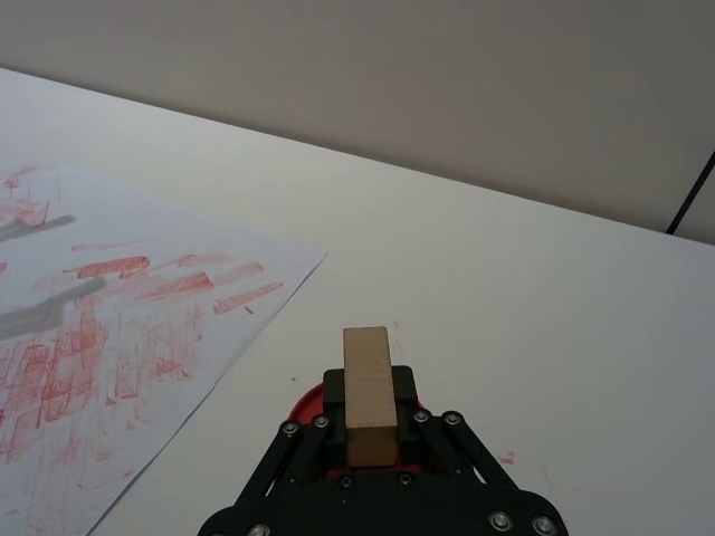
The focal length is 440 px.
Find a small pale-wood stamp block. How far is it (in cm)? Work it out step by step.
Pixel: (369, 391)
Endpoints: (344, 398), (393, 396)
Size in the image = sqrt((393 - 344)^2 + (398 - 396)^2) = 49 px
Real size ≈ 1.7 cm
Depth = focal length * real size / size in the image = 440 * 1.7 / 49 = 15.3 cm
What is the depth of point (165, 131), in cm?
41.9
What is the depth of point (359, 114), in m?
0.39
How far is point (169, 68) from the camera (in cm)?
44.1
